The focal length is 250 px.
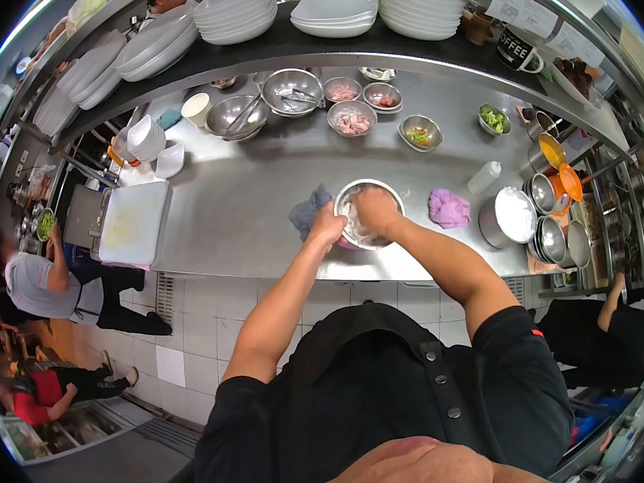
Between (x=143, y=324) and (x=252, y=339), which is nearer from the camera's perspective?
(x=252, y=339)

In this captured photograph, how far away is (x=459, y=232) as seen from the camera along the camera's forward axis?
2.501 ft

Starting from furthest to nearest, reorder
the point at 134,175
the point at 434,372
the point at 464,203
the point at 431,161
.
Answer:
1. the point at 134,175
2. the point at 431,161
3. the point at 464,203
4. the point at 434,372

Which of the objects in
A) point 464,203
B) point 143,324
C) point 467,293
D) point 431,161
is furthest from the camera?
point 143,324

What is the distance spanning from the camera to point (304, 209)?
76.4 cm

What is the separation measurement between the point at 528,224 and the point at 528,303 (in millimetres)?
1507

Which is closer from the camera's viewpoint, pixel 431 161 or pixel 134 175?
pixel 431 161

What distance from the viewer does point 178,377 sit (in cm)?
153.9

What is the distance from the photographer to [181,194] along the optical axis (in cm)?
87.3

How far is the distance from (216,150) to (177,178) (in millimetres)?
210

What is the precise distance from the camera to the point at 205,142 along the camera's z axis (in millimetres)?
942

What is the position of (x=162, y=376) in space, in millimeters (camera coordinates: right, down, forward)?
(-1367, 1135, 1539)

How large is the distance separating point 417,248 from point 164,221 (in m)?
0.920

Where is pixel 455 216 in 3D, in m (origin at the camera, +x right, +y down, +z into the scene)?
(0.439, -0.083, 0.727)

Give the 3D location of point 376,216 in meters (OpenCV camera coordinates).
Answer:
(0.116, -0.053, 0.518)

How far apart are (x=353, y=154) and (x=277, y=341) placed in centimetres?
69.6

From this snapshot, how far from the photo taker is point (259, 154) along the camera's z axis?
88.1cm

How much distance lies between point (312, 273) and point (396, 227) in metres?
0.191

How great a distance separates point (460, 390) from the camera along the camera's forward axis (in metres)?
0.198

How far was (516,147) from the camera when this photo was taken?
2.874ft

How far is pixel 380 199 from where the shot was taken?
1.745 feet

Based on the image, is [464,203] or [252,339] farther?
[464,203]

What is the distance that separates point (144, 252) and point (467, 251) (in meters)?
1.069
